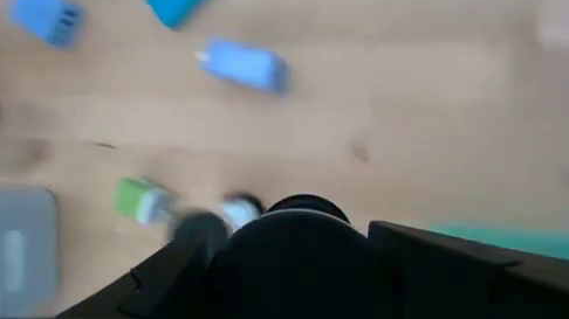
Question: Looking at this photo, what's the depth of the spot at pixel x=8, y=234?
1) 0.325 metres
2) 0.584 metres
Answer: 1) 0.325 metres

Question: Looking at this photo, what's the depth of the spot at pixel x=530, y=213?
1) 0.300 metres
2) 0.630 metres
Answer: 1) 0.300 metres

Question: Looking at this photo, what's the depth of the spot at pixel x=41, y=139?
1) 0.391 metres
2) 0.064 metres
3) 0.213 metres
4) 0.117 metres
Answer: 1) 0.391 metres

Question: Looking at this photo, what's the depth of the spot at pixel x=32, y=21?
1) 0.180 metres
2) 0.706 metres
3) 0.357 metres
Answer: 3) 0.357 metres

